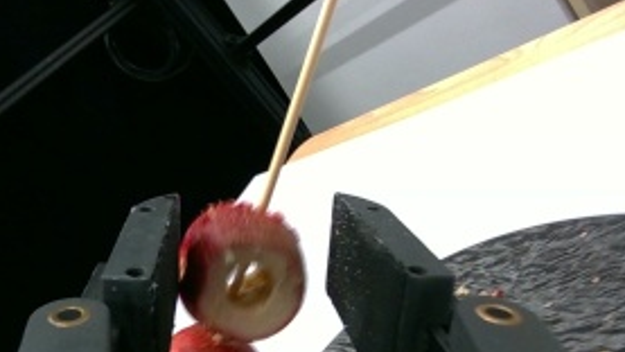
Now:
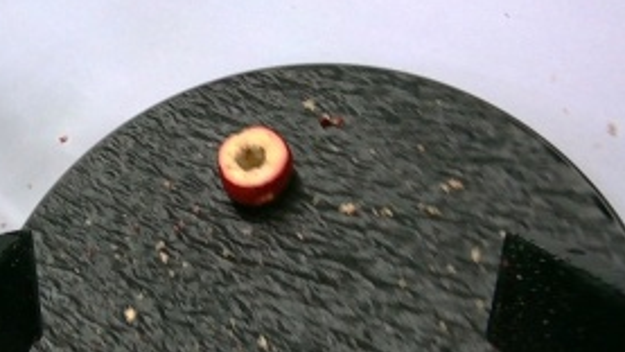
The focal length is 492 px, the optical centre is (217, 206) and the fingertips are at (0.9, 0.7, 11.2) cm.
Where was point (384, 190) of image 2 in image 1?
[586, 335]
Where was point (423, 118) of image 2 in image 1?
[579, 254]
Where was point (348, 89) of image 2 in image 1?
[490, 262]
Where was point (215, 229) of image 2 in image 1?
out of view
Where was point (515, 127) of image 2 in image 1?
out of view
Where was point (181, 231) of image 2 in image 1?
out of view
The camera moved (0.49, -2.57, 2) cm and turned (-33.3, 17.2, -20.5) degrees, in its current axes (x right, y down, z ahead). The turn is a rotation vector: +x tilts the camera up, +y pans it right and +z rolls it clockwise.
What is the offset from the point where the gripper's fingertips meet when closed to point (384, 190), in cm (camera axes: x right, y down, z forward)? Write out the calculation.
Same point in image 1: (586, 335)
Lens distortion: small
With the camera's turn undone = (586, 335) rotated by (33.3, -17.2, 20.5) degrees = (377, 126)
Disparity in y = 126 - 190 = -64 px
Pixels from centre = 126 - 206 = -80 px
Depth = (focal length * move down - pixels from centre * move ahead) / disparity = (492 * (-2.57) - (-80) * 2) / (-64) = (-1264.44 - (-160)) / (-64) = -1104.44 / (-64) = 17.3 cm
Right of the camera = (x - centre x) * depth / focal length = (384 - 217) * 17.3 / 492 = 5.9 cm
Down from the camera = (y - centre y) * depth / focal length = (190 - 206) * 17.3 / 492 = -0.6 cm
Offset = (right, down, depth) - fingertips = (5.9, -0.6, 17.3) - (0.9, 0.7, 11.2) = (5.0, -1.3, 6.1) cm
Is that point where the fingertips would close? no
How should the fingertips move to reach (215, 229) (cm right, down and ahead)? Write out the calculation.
Same point in image 1: out of view, so can't triangulate
Depth by eye: about 19.2 cm
Right of the camera = (x - centre x) * depth / focal length = (215 - 217) * 19.2 / 492 = -0.1 cm
Down from the camera = (y - centre y) * depth / focal length = (229 - 206) * 19.2 / 492 = 0.9 cm
Offset = (right, down, depth) - fingertips = (-0.1, 0.9, 19.2) - (0.9, 0.7, 11.2) = (-1.0, 0.2, 8.0) cm
Is that point where the fingertips would close? no
